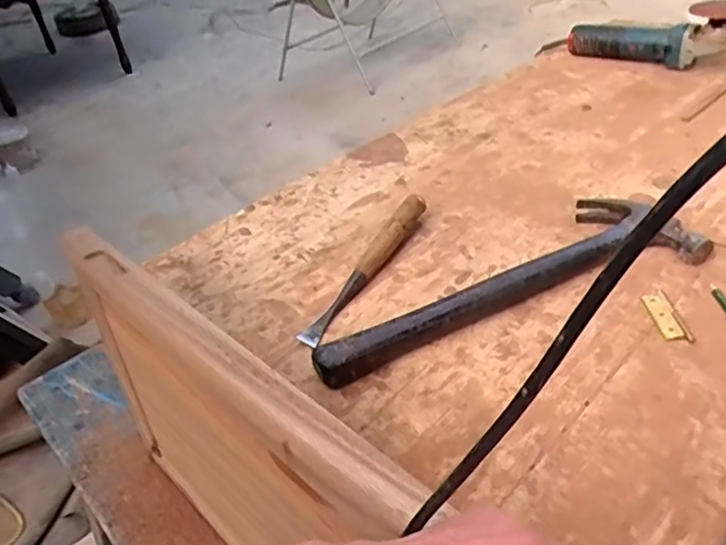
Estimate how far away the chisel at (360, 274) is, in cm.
65.3
